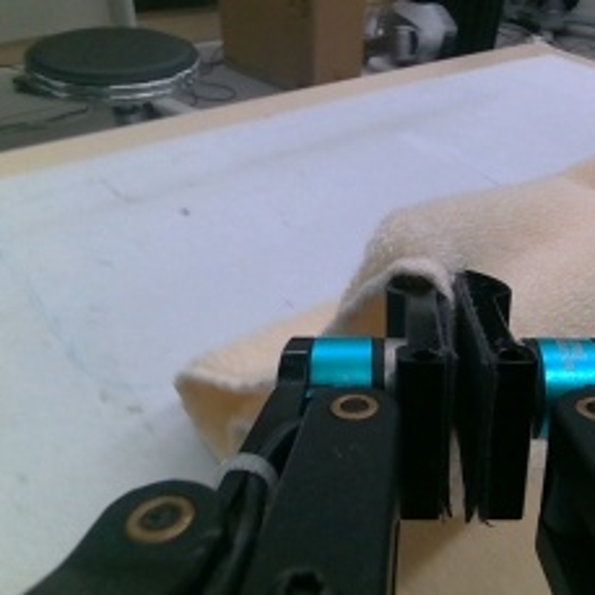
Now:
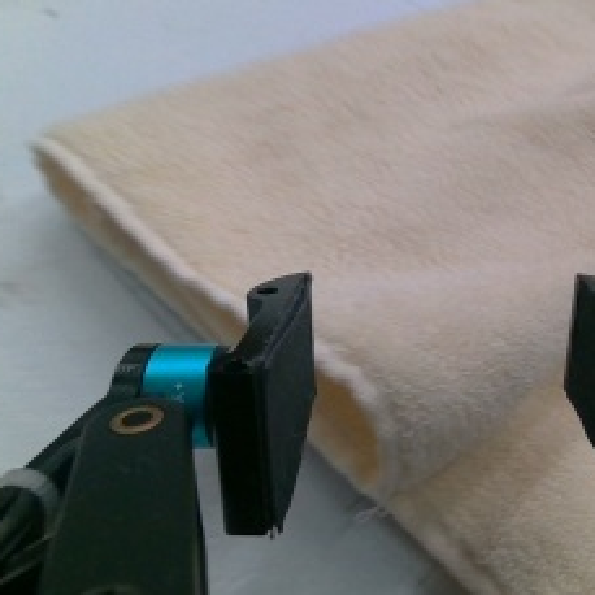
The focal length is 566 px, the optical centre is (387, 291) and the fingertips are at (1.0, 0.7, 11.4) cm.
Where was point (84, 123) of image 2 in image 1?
[216, 350]
